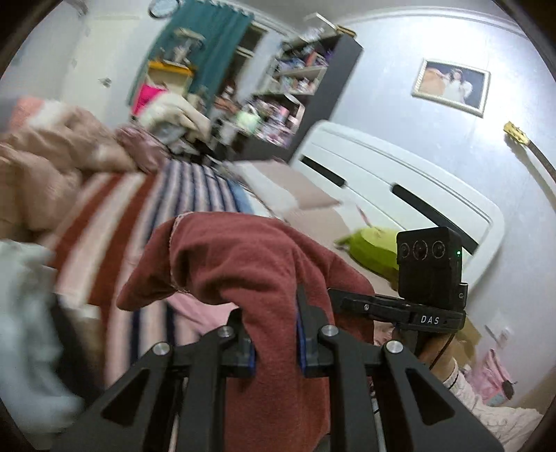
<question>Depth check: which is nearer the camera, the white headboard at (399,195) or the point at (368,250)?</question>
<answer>point at (368,250)</answer>
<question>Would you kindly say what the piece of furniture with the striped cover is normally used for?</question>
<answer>Sleeping or resting</answer>
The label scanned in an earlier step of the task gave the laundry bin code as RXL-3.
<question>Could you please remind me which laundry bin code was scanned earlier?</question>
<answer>The laundry bin code scanned earlier was RXL-3.</answer>
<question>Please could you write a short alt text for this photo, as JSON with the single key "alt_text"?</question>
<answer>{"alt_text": "A black gripper holding a reddish-brown cloth in a bedroom with a striped bed cover and shelves"}</answer>
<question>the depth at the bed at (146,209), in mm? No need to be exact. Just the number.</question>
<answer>644</answer>
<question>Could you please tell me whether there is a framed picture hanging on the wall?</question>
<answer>Yes, there is.</answer>
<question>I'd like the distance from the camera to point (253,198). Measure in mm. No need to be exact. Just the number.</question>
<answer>1146</answer>
